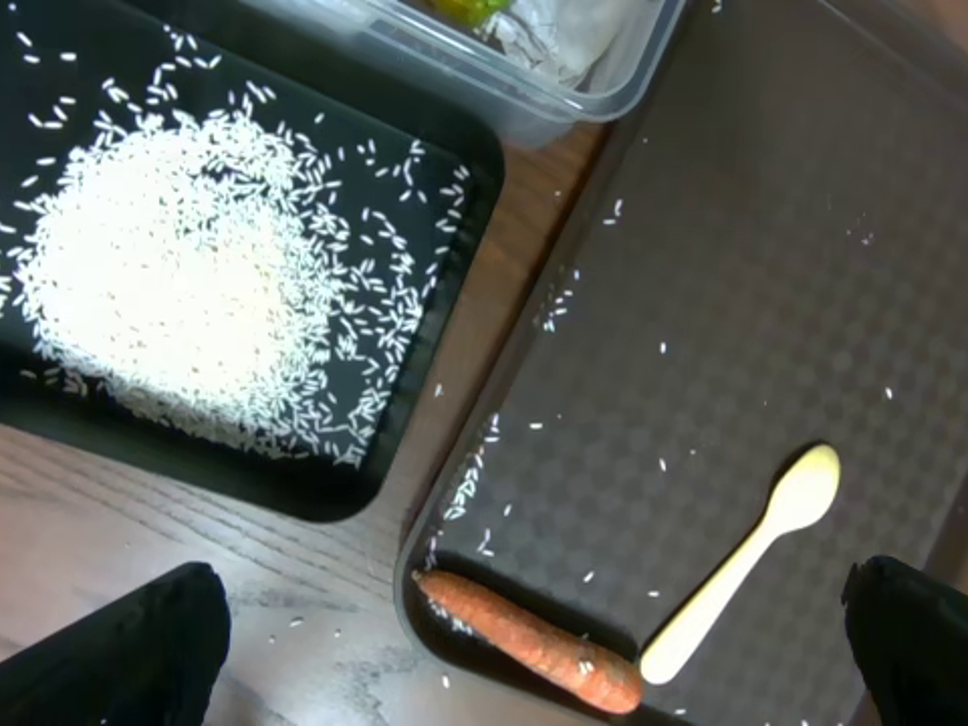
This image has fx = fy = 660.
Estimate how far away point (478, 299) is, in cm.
32.4
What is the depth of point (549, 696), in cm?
33.6
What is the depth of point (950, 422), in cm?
38.4
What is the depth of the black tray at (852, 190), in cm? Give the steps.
Actual size: about 38.5 cm
Edges: (630, 658), (947, 41)
Apparent size = sqrt((947 - 630)^2 + (658 - 41)^2) = 694 px
Distance from the camera = focal length * actual size / apparent size = 660 * 38.5 / 694 = 36.6 cm
